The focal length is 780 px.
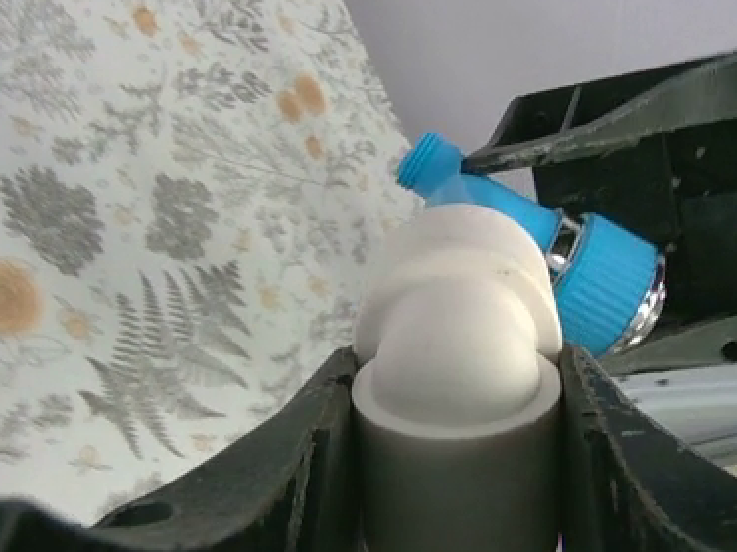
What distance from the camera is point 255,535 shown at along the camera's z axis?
0.229 feet

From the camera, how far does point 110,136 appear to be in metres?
0.499

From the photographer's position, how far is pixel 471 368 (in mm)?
112

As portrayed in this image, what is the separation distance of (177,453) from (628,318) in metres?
0.316

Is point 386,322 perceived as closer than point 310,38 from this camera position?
Yes

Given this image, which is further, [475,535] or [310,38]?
[310,38]

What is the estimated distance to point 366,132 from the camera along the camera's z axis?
0.756 metres

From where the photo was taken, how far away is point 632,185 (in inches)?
10.34

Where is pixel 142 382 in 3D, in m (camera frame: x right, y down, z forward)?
(-0.126, 0.060, 0.460)

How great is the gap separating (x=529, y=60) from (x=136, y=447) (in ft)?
1.821

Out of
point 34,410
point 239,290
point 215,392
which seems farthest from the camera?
point 239,290

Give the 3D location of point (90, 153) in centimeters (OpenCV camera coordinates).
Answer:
(-16.2, -7.2, 48.2)

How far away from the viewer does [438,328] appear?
0.116 metres

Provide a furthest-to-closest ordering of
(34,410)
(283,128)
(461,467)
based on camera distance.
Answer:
1. (283,128)
2. (34,410)
3. (461,467)

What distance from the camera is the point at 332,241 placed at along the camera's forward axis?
0.654 meters

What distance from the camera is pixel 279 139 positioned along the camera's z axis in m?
0.639

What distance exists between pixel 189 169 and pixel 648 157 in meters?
0.359

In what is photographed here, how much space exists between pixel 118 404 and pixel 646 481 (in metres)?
0.398

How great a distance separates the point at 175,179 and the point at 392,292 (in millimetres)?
430

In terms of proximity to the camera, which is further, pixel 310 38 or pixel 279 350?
pixel 310 38

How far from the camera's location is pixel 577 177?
271 millimetres

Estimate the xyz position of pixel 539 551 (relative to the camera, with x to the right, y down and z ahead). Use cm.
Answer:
(2.7, 4.3, 12.0)

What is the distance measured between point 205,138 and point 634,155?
374mm
